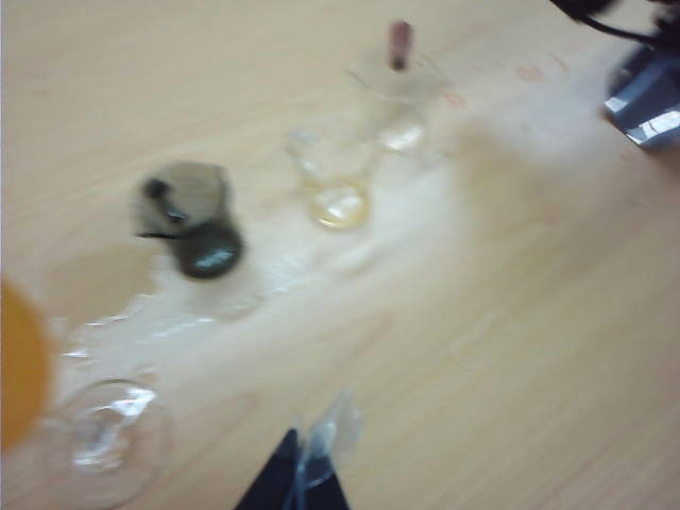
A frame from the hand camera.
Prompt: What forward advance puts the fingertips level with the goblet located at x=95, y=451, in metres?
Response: The goblet located at x=95, y=451 is 0.126 metres ahead.

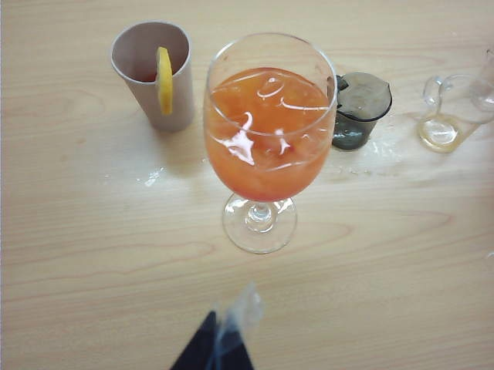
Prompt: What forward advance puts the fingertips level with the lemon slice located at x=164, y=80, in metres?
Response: The lemon slice located at x=164, y=80 is 0.217 metres ahead.

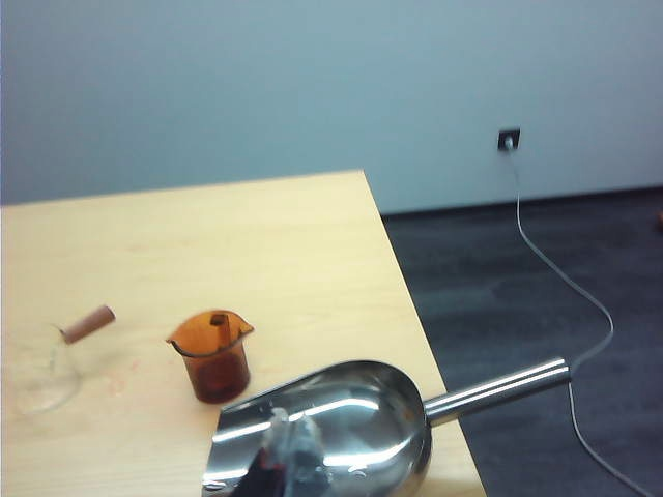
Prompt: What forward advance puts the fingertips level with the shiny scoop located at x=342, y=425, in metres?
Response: The shiny scoop located at x=342, y=425 is 0.170 metres ahead.

